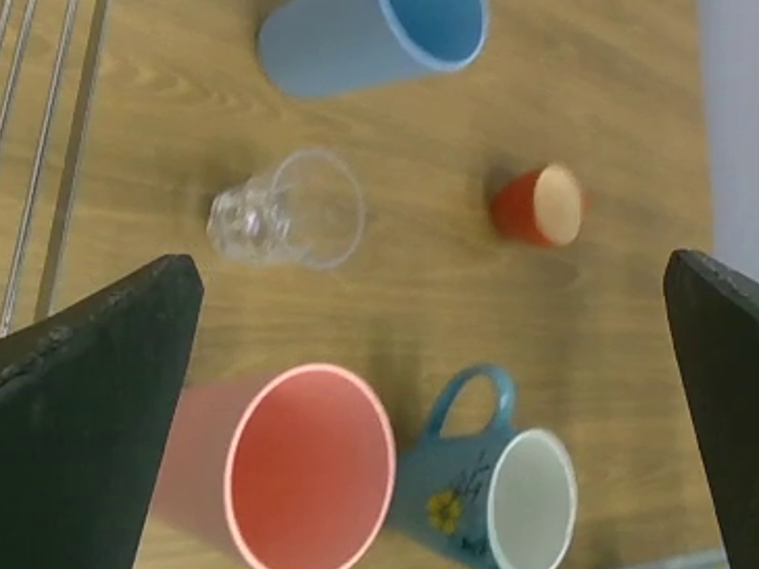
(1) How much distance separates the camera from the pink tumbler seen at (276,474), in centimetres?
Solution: approx. 40.1 cm
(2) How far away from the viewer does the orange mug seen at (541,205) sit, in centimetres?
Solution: approx. 61.5 cm
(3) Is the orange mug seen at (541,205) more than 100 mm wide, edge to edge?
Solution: no
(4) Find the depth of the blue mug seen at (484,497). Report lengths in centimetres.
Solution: approx. 44.8 cm
